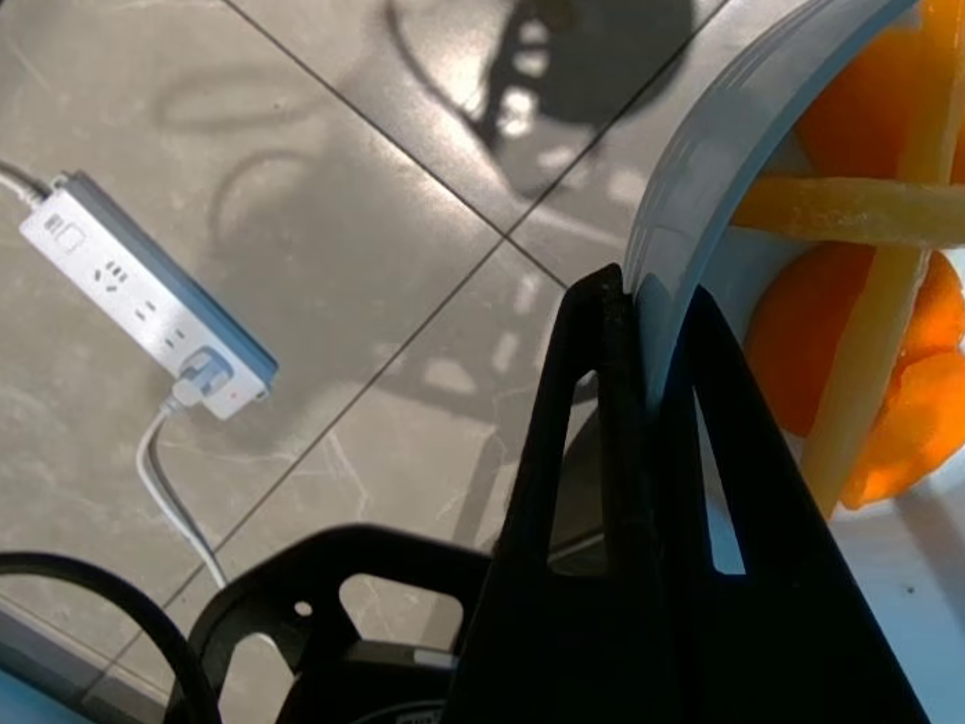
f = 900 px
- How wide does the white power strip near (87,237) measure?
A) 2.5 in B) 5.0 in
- A)
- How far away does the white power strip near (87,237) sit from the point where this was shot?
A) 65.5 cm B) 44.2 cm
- A)
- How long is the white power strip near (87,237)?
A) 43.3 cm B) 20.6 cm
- B)
